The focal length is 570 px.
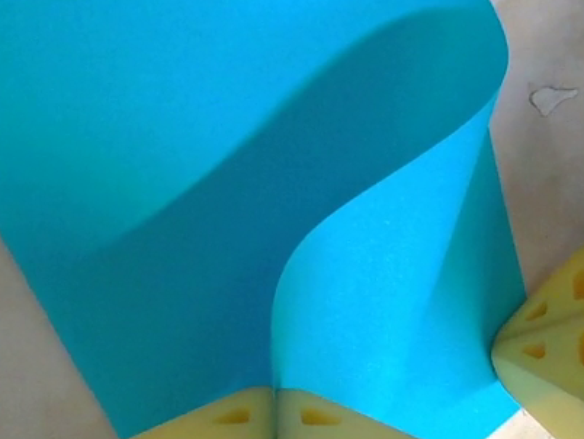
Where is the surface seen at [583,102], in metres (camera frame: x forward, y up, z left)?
(0.143, 0.029, -0.072)

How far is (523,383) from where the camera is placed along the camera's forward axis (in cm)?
13.0

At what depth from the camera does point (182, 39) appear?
0.300 feet

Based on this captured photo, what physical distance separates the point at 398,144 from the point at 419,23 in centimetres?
2.4

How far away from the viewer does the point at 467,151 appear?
12.5 centimetres

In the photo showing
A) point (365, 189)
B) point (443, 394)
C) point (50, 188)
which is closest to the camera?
point (50, 188)

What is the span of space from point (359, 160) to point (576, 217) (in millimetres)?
71

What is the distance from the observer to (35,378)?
0.292 feet

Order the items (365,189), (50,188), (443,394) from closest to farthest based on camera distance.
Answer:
(50,188)
(365,189)
(443,394)

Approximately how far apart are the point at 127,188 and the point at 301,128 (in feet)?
0.11

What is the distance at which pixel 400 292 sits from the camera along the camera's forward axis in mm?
123

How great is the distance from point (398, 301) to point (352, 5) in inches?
2.39

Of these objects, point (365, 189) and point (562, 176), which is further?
point (562, 176)

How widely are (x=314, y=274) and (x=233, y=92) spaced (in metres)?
0.04

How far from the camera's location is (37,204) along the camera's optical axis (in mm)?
84

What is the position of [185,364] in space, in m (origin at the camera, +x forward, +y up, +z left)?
(0.101, -0.025, 0.019)

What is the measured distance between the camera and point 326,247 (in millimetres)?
112

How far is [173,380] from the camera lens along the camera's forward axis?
100 mm

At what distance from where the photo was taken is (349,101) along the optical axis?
0.357ft

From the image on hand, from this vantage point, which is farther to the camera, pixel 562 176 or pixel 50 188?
pixel 562 176

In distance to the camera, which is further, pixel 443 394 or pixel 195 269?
pixel 443 394

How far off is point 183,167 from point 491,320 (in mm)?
86

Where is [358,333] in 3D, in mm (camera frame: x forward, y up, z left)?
(118, -23, -13)
